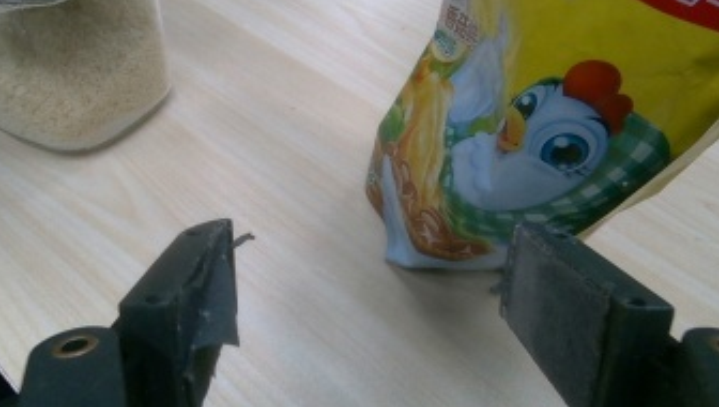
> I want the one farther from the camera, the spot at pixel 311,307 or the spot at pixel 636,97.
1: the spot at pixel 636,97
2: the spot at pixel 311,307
2
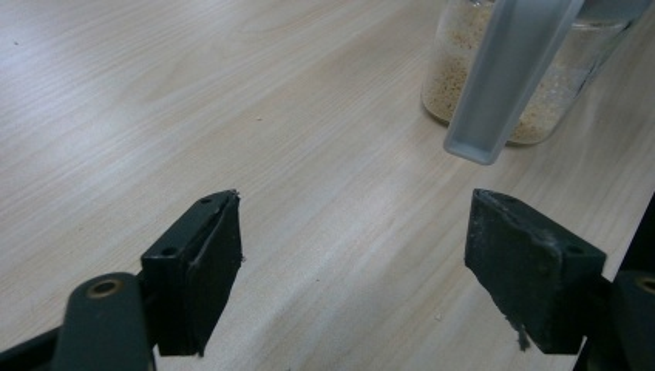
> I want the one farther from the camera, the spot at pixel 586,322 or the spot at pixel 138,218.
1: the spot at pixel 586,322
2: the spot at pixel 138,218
2
